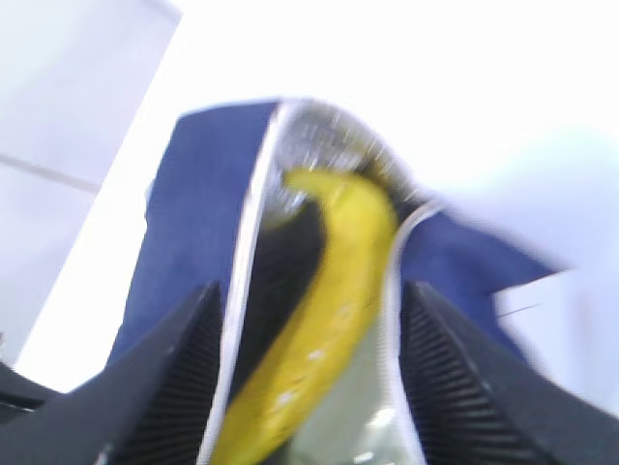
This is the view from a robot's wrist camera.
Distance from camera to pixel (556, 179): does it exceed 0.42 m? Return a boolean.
False

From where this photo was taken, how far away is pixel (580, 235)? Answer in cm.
22.8 cm

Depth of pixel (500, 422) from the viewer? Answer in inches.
2.6 in

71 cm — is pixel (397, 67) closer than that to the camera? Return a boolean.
True

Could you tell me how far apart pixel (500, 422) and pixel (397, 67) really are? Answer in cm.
28.1 cm

